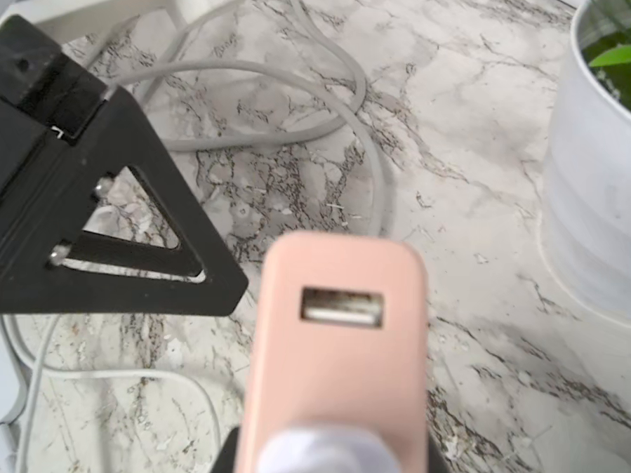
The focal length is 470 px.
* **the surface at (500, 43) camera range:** 37 centimetres
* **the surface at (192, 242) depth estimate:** 16 centimetres
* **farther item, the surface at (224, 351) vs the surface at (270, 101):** the surface at (270, 101)
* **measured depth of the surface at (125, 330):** 26 centimetres
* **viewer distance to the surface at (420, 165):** 31 centimetres
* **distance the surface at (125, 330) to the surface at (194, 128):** 15 centimetres
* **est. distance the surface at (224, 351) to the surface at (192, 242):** 10 centimetres
